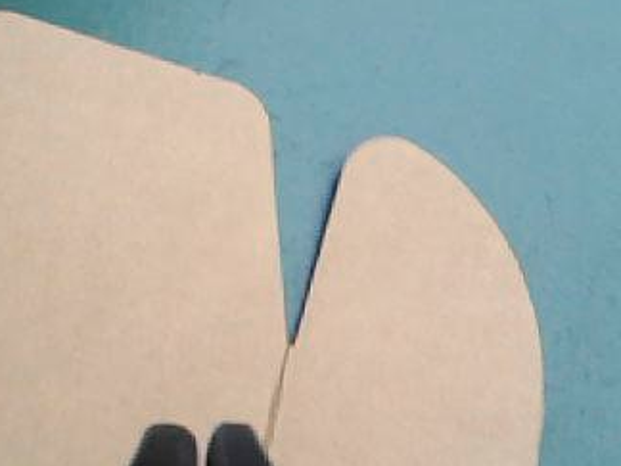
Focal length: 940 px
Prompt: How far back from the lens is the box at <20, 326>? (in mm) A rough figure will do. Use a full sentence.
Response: The range from the camera to the box at <20, 326> is 339 millimetres.

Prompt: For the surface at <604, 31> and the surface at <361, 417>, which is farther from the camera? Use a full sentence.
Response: Comparing how far the surface at <604, 31> and the surface at <361, 417> are from the camera, the farther is the surface at <604, 31>.

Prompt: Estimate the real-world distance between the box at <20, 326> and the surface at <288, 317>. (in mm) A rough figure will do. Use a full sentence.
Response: The Euclidean distance from the box at <20, 326> to the surface at <288, 317> measures 102 millimetres.

